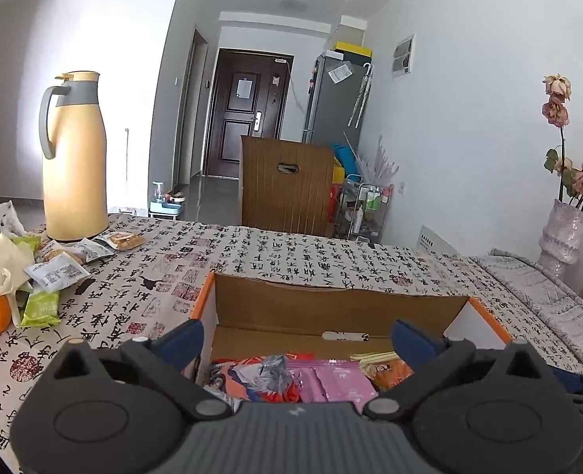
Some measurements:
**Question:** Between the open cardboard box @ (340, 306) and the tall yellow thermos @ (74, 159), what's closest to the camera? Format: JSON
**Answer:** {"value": "open cardboard box"}

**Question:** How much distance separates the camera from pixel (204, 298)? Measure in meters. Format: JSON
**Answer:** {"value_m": 0.252}

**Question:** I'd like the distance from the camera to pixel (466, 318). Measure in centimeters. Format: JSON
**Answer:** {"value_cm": 32.3}

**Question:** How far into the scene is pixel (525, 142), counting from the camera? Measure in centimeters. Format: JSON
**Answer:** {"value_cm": 82.1}

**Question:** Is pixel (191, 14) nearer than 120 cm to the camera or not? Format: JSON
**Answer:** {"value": false}

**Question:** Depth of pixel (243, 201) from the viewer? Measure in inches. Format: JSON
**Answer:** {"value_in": 43.2}

